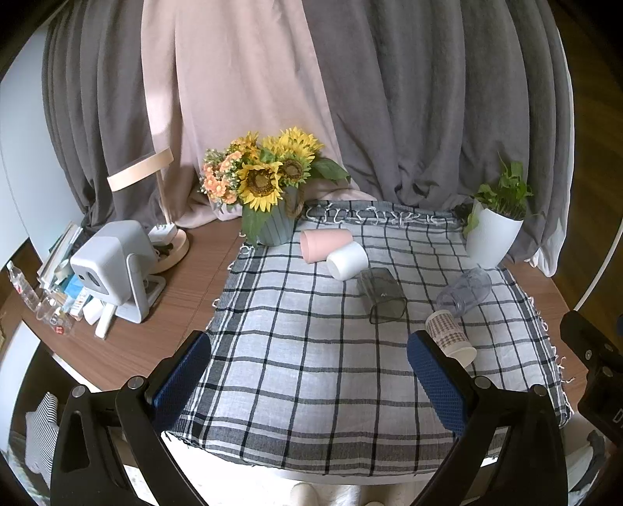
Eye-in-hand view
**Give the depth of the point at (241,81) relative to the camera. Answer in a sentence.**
From the lens, the point at (241,81) is about 17.1in away.

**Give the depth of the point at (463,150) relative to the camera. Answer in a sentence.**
From the lens, the point at (463,150) is about 20.1in away.

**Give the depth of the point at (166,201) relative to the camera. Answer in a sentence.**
From the lens, the point at (166,201) is about 24.5in away.

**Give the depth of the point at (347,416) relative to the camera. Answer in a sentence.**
From the lens, the point at (347,416) is about 11.1in away.

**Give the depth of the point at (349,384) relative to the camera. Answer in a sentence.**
From the lens, the point at (349,384) is about 12.6in away.

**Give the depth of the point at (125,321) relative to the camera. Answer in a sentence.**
From the lens, the point at (125,321) is about 16.5in away.

